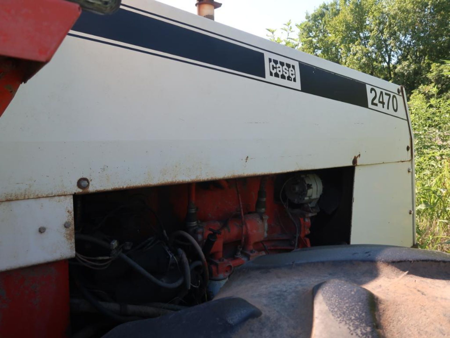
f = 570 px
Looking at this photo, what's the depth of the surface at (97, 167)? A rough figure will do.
It's 1.73 m away.
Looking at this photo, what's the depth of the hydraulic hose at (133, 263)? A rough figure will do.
It's 1.91 m away.
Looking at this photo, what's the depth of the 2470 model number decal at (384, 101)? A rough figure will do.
It's 2.90 m away.
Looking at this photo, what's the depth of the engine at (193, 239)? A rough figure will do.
It's 2.10 m away.
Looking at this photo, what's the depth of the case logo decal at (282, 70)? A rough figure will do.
It's 2.29 m away.
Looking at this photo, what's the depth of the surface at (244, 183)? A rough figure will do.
It's 2.46 m away.
